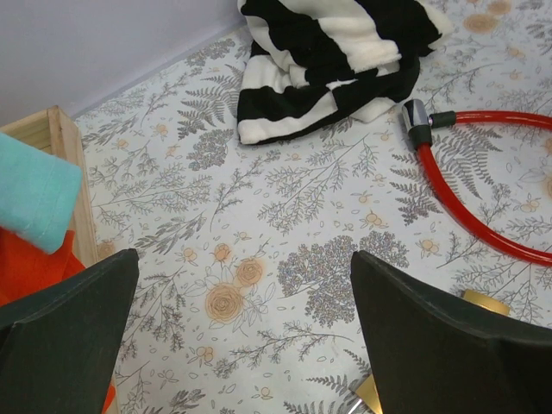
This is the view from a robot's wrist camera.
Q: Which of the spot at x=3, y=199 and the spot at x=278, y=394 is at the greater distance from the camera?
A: Between the spot at x=3, y=199 and the spot at x=278, y=394, the more distant from the lens is the spot at x=278, y=394.
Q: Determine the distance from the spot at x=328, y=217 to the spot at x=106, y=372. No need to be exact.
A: As the crow flies, the spot at x=328, y=217 to the spot at x=106, y=372 is 314 mm.
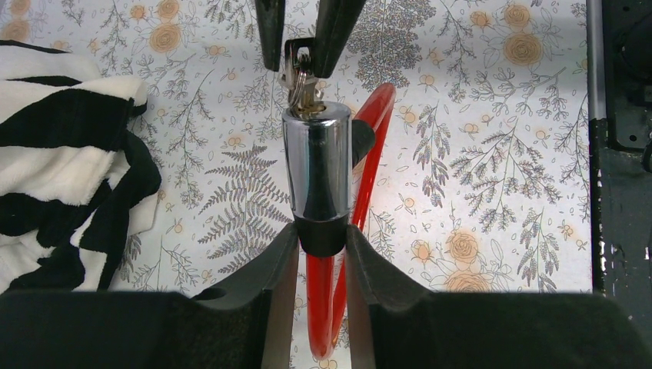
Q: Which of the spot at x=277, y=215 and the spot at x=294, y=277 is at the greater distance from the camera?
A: Between the spot at x=277, y=215 and the spot at x=294, y=277, the more distant from the lens is the spot at x=277, y=215.
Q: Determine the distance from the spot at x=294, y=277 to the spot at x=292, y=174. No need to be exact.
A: As the crow flies, the spot at x=294, y=277 to the spot at x=292, y=174 is 38 mm.
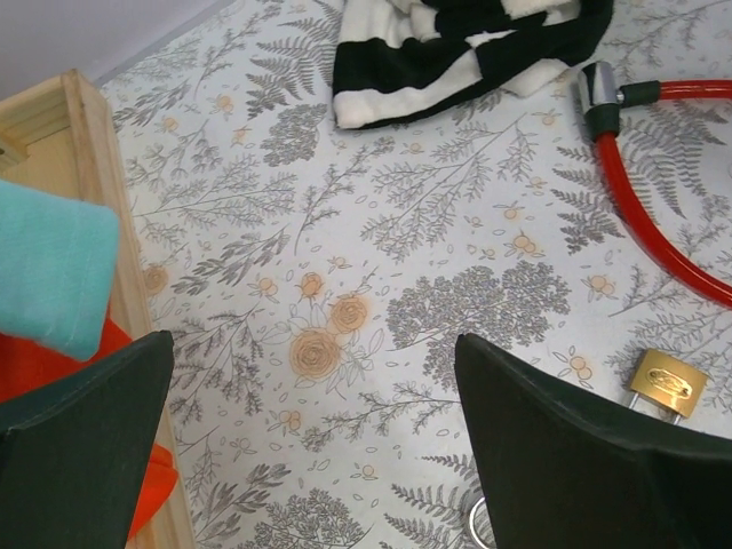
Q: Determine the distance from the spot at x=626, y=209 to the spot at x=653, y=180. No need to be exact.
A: As the crow flies, the spot at x=626, y=209 to the spot at x=653, y=180 is 37 mm.
